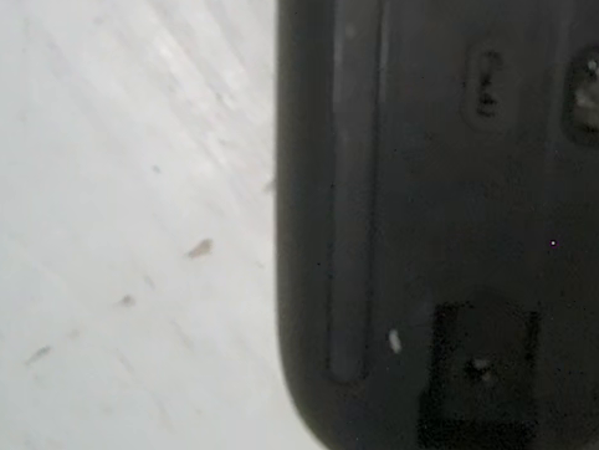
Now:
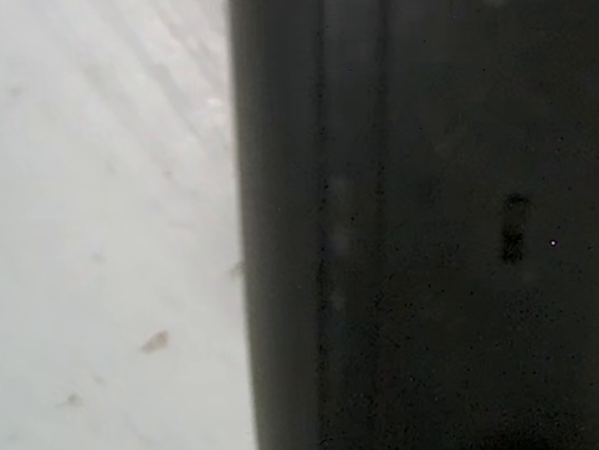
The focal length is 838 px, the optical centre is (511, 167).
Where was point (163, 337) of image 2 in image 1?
[207, 244]
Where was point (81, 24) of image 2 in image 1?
out of view
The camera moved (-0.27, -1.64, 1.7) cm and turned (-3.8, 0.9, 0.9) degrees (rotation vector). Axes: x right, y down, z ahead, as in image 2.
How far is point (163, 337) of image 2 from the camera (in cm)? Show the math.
Match in image 1: (207, 244)
Lens distortion: small, but non-square pixels can throw off triangulation
Depth ≈ 10.3 cm
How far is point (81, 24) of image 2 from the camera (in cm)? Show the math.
Match in image 1: out of view, so can't triangulate
Depth ≈ 8.7 cm
